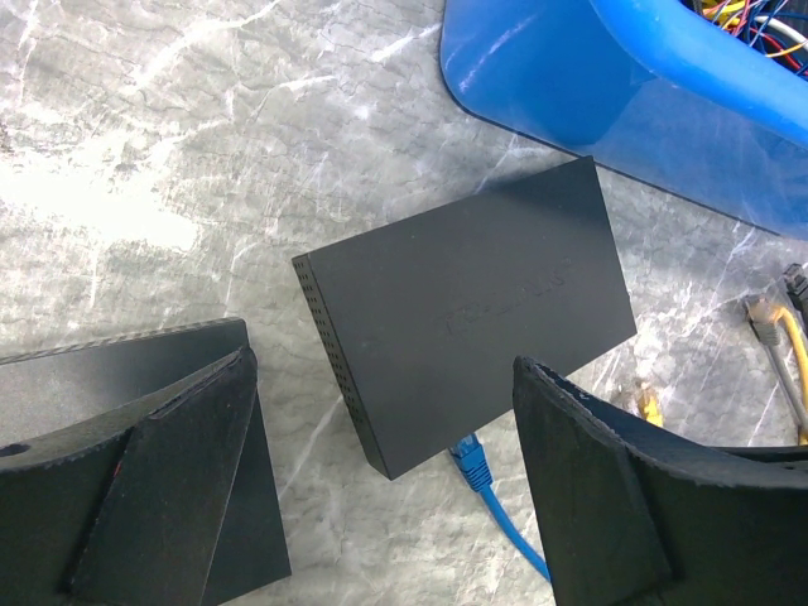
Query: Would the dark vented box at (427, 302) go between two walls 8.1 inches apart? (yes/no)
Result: yes
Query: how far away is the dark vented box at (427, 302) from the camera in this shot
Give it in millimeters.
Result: 209 millimeters
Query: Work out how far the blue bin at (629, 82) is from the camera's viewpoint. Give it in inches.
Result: 6.6 inches
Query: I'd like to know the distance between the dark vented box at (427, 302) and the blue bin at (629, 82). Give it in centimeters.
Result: 10.9 centimeters
